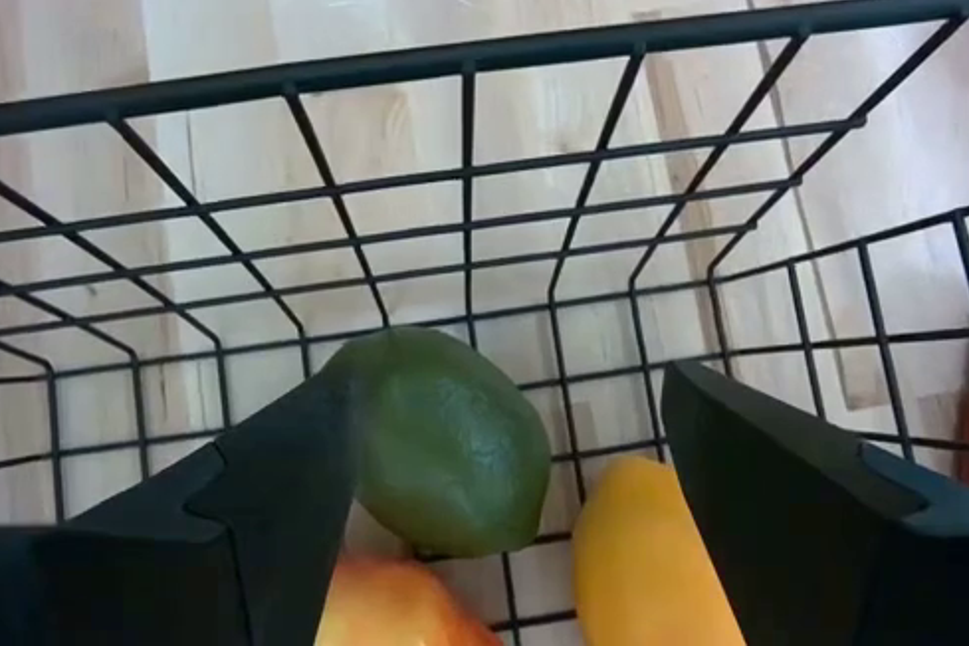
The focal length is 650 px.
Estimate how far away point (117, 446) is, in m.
0.21
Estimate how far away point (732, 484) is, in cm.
8.5
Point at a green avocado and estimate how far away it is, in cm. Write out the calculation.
Pixel: (438, 440)
Edge pixels: (403, 326), (482, 556)
Apparent size = sqrt((482 - 403)^2 + (556 - 326)^2) = 243 px
True size: about 6.6 cm
Depth = focal length * true size / apparent size = 650 * 6.6 / 243 = 17.7 cm
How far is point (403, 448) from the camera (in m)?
0.17
